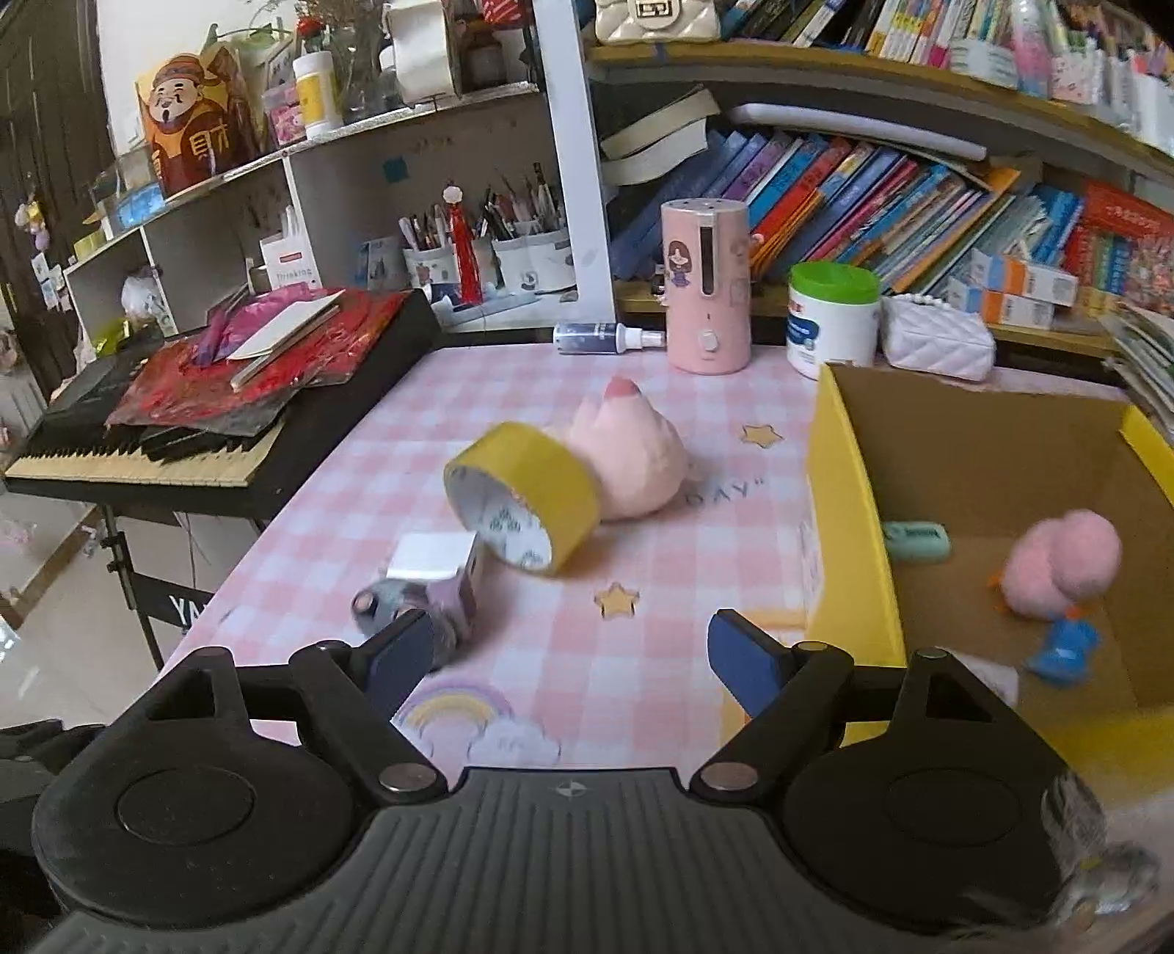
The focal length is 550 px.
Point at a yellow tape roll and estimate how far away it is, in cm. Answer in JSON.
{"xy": [515, 488], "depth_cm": 28.7}
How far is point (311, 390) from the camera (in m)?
0.517
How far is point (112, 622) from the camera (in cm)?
135.0
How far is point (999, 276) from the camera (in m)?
0.450
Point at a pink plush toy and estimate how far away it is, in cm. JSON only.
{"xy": [637, 455], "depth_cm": 31.5}
